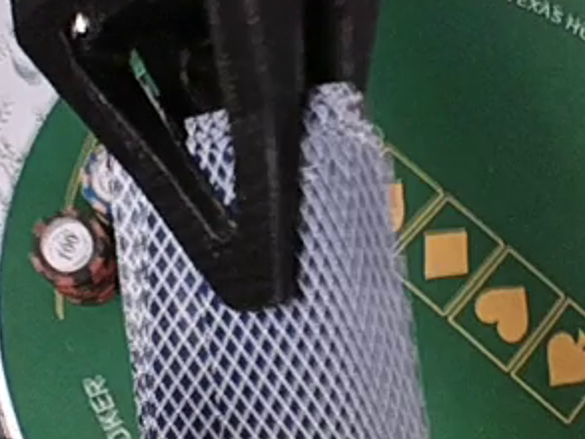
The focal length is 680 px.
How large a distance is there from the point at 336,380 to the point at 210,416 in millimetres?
27

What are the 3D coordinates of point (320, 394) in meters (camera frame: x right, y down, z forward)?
(0.005, 0.033, 0.126)

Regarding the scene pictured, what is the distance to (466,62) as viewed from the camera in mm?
410

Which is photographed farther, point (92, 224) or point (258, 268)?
point (92, 224)

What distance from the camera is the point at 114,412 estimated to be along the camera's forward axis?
0.331 meters

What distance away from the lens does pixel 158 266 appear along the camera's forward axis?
0.139 meters

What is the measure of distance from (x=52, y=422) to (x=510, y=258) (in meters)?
0.259

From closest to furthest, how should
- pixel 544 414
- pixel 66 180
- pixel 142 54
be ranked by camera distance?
1. pixel 142 54
2. pixel 544 414
3. pixel 66 180

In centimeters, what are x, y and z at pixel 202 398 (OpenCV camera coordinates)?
(-1.8, 3.6, 13.4)

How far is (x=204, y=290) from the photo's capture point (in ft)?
0.438

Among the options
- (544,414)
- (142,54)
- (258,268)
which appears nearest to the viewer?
(258,268)

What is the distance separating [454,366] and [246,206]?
0.828 ft

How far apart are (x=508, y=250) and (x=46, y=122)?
27.8 centimetres

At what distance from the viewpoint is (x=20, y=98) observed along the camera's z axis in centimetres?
39.7

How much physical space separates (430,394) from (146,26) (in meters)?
0.265

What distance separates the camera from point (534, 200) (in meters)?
0.377

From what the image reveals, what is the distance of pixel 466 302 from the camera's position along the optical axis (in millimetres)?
355

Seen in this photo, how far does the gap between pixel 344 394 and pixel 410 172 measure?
0.269m

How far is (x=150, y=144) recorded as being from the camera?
0.428 ft

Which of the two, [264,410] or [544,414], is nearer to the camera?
[264,410]

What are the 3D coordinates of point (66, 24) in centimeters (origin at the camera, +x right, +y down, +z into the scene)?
(-4.5, -3.8, 12.6)

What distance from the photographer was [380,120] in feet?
1.292

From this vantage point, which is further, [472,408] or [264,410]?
[472,408]
